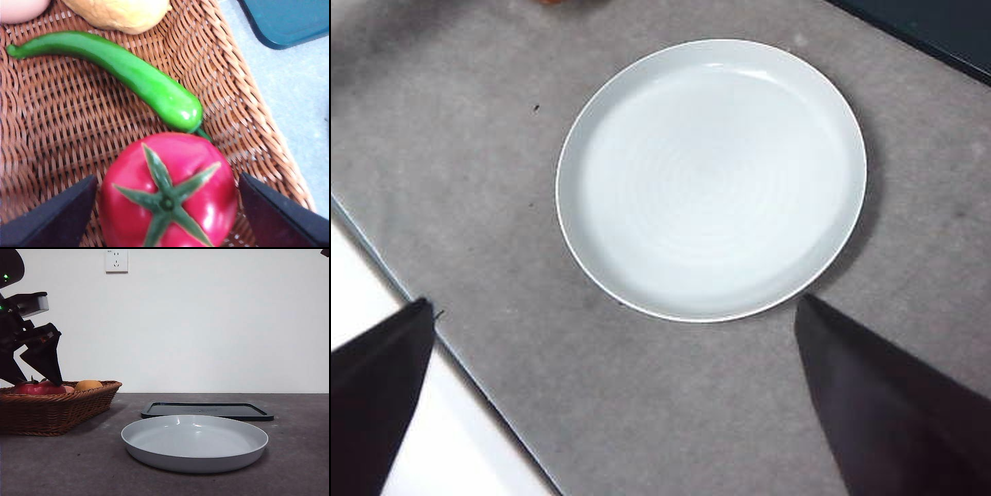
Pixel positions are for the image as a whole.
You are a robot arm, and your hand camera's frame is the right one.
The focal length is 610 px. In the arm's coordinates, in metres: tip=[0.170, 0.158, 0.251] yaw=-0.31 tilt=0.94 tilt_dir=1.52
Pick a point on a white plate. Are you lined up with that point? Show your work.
White plate: pixel (713, 179)
Where the gripper would land if lowered straight down: (756, 444)
Offset right in the picture ≈ -0.009 m
Offset up in the picture ≈ 0.148 m
Picture right, in the arm's axes = (cos(yaw), sin(yaw)) = (cos(-0.31), sin(-0.31)) = (0.952, -0.305)
Picture up, in the arm's axes = (-sin(yaw), cos(yaw)) = (0.305, 0.952)
Move = offset right * picture right + offset up * picture up = -0.009 * (0.952, -0.305) + 0.148 * (0.305, 0.952) = (0.037, 0.144) m
Goal = tip + move = (0.170, 0.158) + (0.037, 0.144) = (0.207, 0.302) m
Length of the move = sqrt(0.037^2 + 0.144^2) = 0.149 m
Lined up (within 0.02 m)? 0.149 >= 0.02, so no
